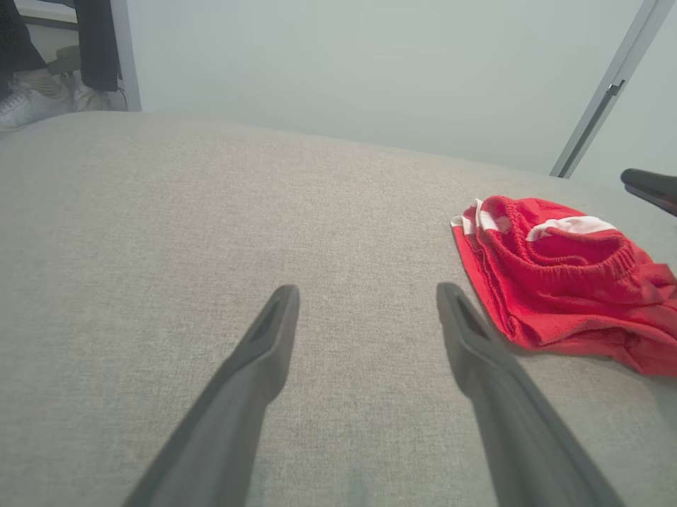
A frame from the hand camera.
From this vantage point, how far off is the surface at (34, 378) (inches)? 6.8 in
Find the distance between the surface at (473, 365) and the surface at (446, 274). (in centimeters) 19.7 cm
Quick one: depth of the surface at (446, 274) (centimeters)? 26.3 cm
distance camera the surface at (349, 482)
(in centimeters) 16.2 cm
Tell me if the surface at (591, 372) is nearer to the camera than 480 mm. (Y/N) Y
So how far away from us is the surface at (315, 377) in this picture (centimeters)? 19.2 cm
